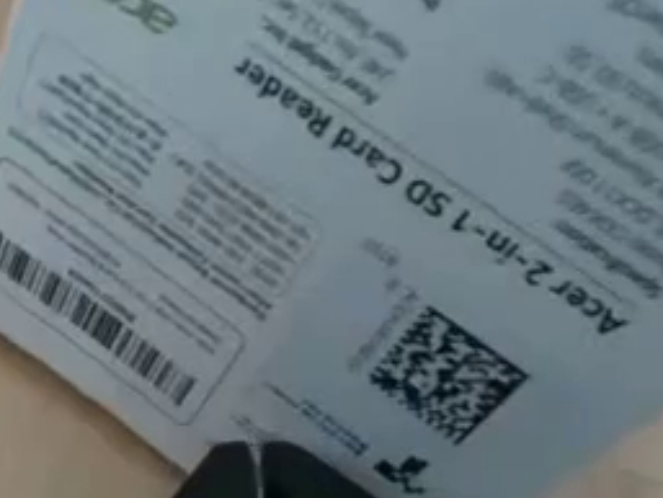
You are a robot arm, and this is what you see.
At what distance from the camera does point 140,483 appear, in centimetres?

11.7 cm

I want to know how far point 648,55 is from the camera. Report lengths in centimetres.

7.3 cm

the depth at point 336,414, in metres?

0.101 m

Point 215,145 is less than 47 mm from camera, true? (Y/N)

N

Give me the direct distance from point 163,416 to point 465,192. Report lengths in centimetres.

5.4 cm

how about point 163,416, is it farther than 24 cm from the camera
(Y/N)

N

